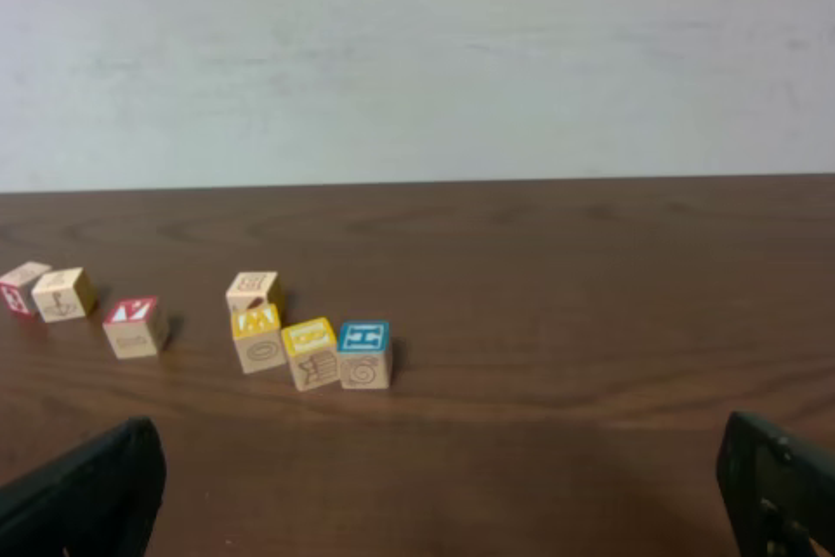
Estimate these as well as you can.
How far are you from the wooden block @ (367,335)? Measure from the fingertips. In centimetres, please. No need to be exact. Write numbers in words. Twenty-five centimetres
